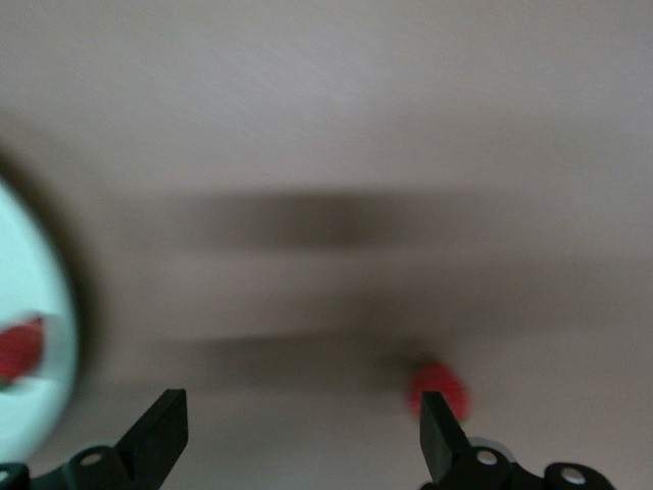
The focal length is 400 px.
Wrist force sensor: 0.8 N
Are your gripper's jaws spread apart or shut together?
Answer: They are spread apart.
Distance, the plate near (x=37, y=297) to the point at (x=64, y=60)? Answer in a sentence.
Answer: A straight line from the plate near (x=37, y=297) to the point at (x=64, y=60) would be 11.2 centimetres long.
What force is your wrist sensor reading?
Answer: My wrist force sensor is reading 0.8 N.
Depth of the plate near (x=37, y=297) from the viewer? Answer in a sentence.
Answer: The z-distance from the camera to the plate near (x=37, y=297) is 19.3 centimetres.
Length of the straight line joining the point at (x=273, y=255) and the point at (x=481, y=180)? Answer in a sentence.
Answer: The vector from the point at (x=273, y=255) to the point at (x=481, y=180) has a length of 11.0 centimetres.
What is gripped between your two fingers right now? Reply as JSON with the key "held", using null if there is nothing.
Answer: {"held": null}
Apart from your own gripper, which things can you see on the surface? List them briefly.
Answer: Two red strawberries, a pale blue plate
